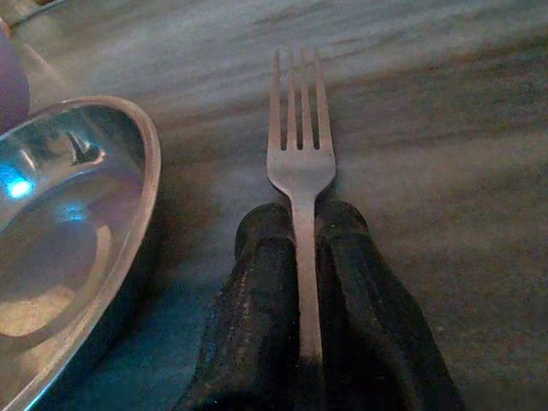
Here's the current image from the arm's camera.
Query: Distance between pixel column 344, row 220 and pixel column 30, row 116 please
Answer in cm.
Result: 15.0 cm.
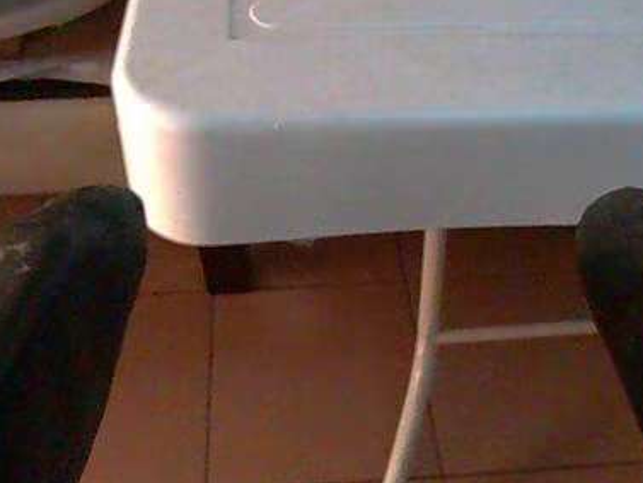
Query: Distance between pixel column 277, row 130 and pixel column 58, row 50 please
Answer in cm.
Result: 82.6 cm.
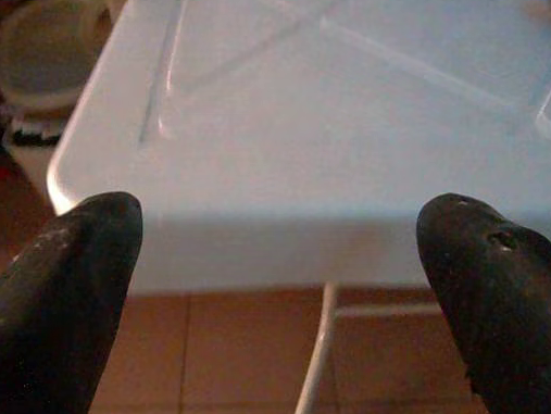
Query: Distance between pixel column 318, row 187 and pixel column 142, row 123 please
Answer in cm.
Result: 6.7 cm.
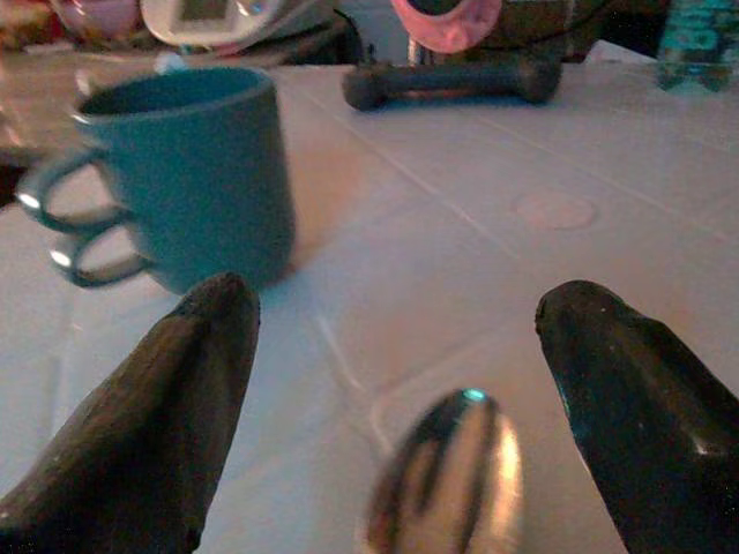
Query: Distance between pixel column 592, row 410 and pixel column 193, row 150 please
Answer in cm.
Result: 14.6 cm.
